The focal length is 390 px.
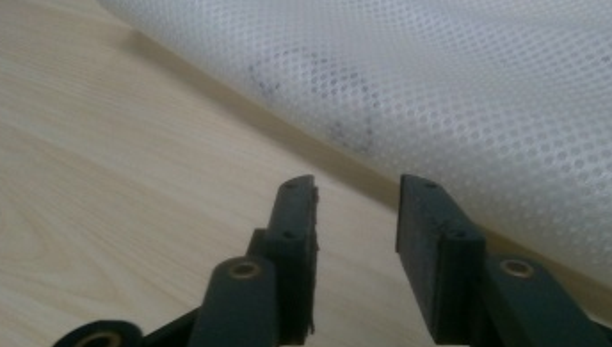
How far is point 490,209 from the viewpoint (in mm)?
124

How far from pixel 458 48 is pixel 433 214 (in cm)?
12.3

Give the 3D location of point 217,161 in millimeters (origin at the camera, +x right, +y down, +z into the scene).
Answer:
(-39, -5, 175)

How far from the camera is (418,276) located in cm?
8.2

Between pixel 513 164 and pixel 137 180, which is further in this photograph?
pixel 137 180

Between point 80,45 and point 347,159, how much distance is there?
175mm

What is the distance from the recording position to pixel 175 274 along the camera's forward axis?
16.0 cm

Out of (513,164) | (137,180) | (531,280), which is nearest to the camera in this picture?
(531,280)

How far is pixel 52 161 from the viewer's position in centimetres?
19.9

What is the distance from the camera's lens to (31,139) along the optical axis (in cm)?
20.8

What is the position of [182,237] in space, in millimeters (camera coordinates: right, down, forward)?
(-53, 27, 167)

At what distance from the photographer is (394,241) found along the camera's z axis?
14.8 centimetres

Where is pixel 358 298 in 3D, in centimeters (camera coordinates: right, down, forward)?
(2.0, 4.6, 14.2)

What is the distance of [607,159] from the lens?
12.1 cm

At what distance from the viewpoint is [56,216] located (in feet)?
0.61

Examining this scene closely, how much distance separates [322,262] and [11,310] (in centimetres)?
13.5

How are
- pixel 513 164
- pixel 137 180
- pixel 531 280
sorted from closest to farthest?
1. pixel 531 280
2. pixel 513 164
3. pixel 137 180

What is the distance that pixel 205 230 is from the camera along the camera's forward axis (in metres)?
0.17

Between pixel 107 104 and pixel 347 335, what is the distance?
0.17 m

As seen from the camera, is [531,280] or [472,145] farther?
[472,145]

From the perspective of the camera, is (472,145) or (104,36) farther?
(104,36)

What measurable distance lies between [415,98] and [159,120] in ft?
0.40

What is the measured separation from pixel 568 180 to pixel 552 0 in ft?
0.34
